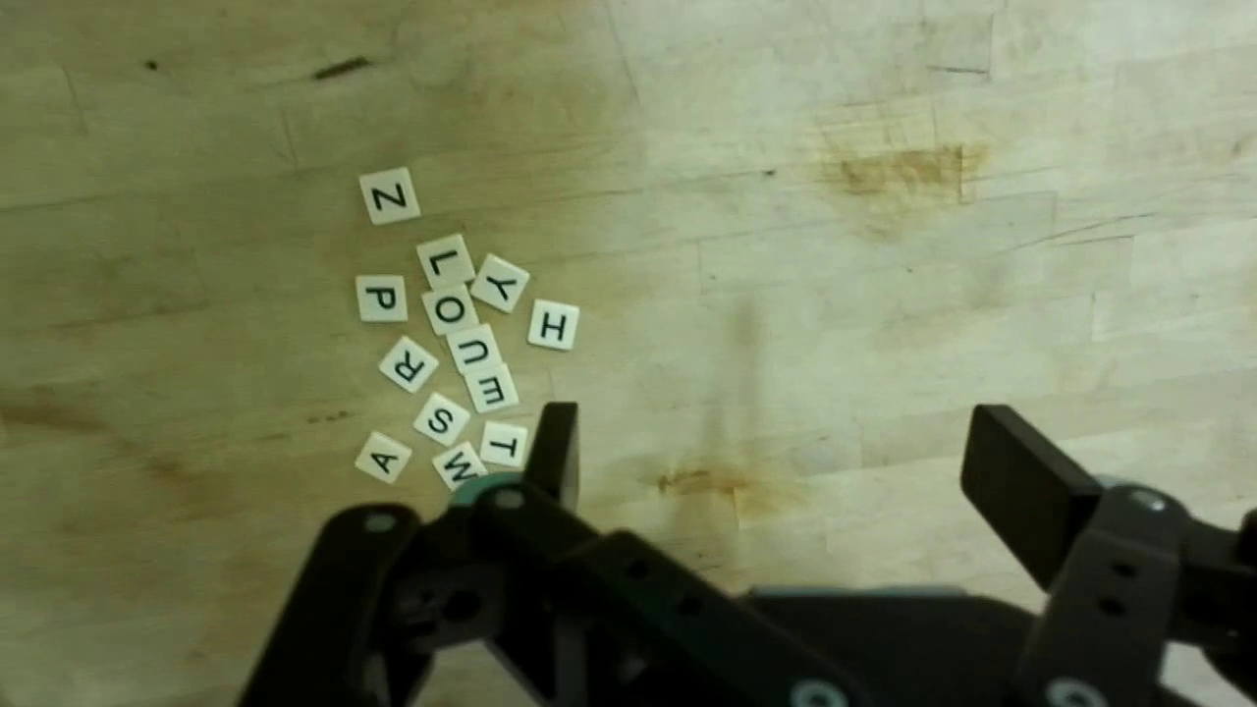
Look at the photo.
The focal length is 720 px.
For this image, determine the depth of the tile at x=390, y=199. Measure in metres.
0.277 metres
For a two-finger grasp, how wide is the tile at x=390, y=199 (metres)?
0.019 metres
